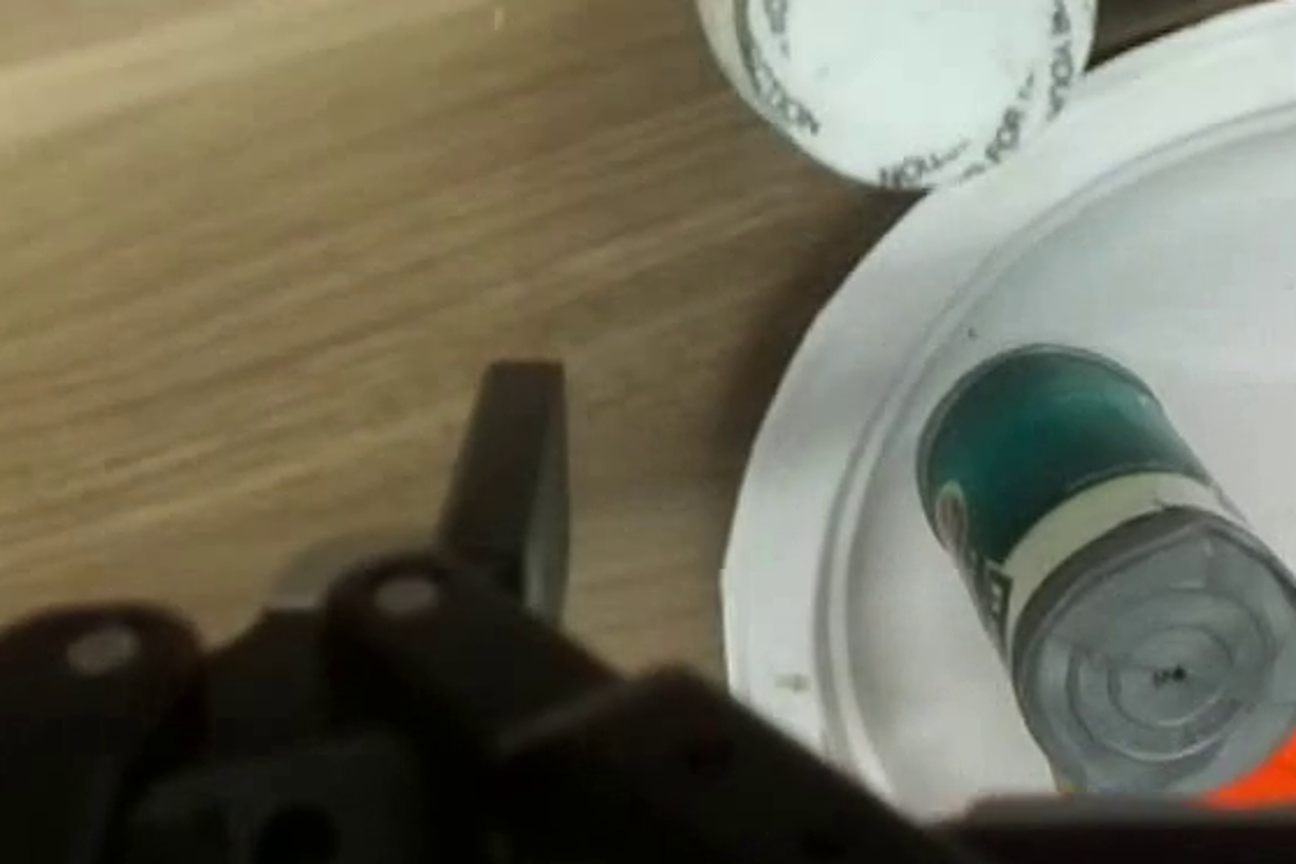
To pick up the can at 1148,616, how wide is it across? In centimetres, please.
4
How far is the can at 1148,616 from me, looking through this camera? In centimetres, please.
24
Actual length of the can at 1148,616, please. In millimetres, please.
75
